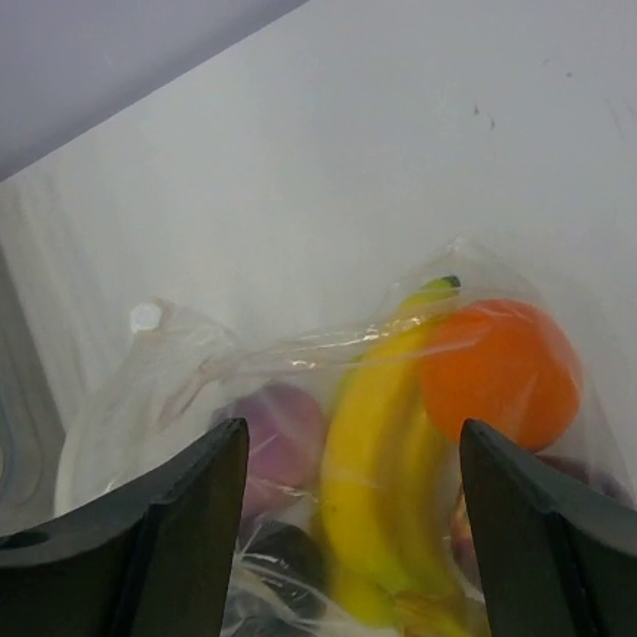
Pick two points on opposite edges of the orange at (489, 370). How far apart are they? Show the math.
Actual size ≈ 7.4 cm
Edges: (421, 364), (580, 380)
Size in pixels = √((580 − 421)² + (380 − 364)²) = 160 px
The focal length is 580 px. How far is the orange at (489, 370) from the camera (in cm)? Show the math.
Distance from the camera = focal length × actual size ÷ size in pixels = 580 × 7.4 ÷ 160 = 26.8 cm
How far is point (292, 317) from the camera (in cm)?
41.2
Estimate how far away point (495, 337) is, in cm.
26.4
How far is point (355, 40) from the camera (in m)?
0.48
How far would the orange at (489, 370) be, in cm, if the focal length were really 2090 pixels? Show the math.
Distance from the camera = focal length × actual size ÷ size in pixels = 2090 × 7.4 ÷ 160 = 96.7 cm
